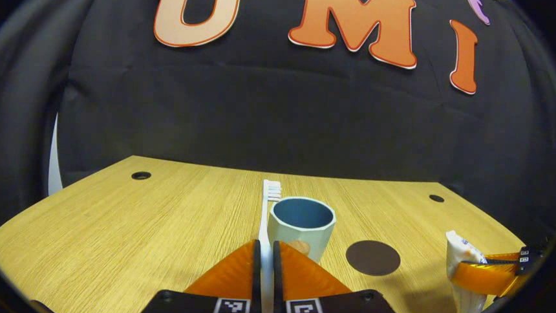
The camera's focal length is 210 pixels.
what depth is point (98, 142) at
56.7 cm or so.
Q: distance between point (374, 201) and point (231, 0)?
roughly 75.3 cm
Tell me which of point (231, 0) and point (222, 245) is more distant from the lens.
It's point (231, 0).
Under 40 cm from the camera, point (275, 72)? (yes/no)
no
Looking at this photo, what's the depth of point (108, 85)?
That's 50.0 cm.
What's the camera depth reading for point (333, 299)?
The depth is 6.4 cm.
